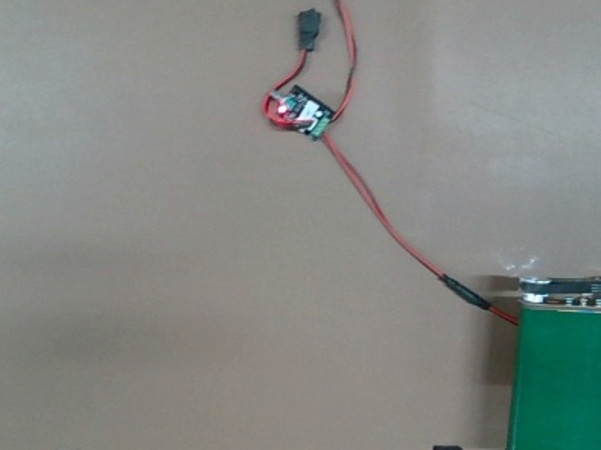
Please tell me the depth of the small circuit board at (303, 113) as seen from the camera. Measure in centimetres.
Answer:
58.4 centimetres.
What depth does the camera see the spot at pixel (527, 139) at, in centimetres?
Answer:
59.9 centimetres.
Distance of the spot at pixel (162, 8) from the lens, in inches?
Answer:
23.1 inches.
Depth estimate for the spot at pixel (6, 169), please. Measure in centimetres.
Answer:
60.1 centimetres.
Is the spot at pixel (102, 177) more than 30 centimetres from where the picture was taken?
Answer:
Yes.
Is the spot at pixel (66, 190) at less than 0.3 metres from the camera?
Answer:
No.
